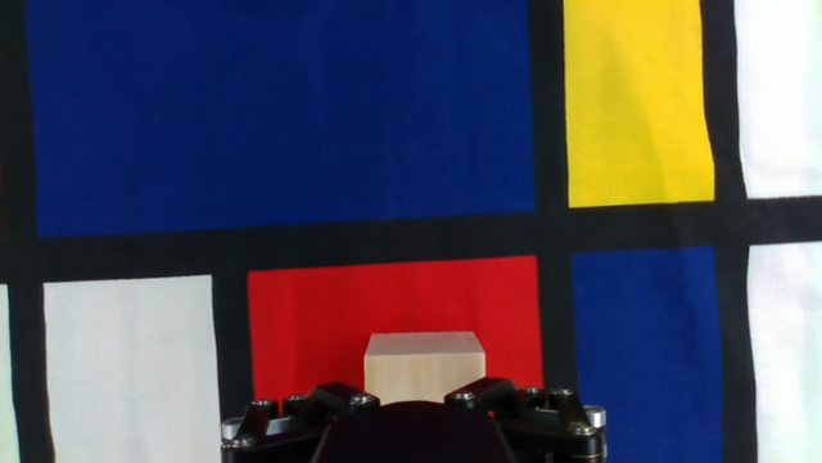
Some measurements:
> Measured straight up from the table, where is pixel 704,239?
Pixel 704,239 is 0.000 m above the table.
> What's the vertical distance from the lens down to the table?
The lens's height over the table is 0.347 m.
